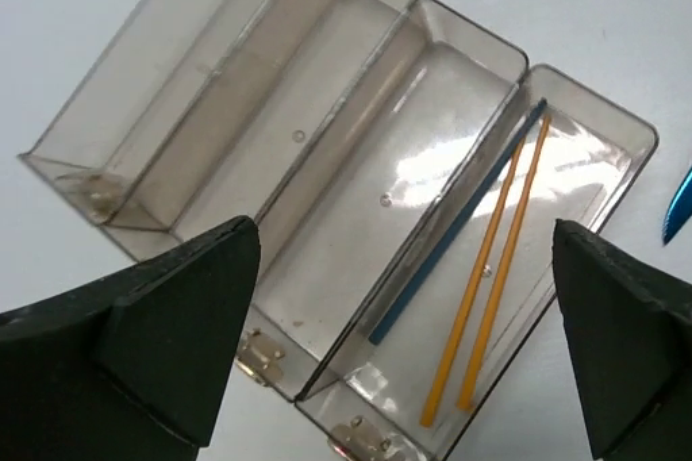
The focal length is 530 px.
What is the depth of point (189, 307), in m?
0.108
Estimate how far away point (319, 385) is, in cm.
29.5
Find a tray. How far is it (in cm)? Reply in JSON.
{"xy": [280, 84], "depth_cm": 38.0}
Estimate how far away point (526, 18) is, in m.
0.358
